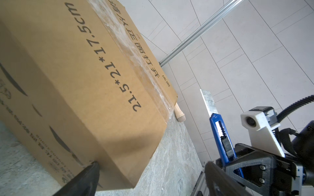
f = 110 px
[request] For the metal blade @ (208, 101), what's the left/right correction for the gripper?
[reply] right by 11.3 cm
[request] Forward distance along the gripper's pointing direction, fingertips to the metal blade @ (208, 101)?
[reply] roughly 13.1 cm
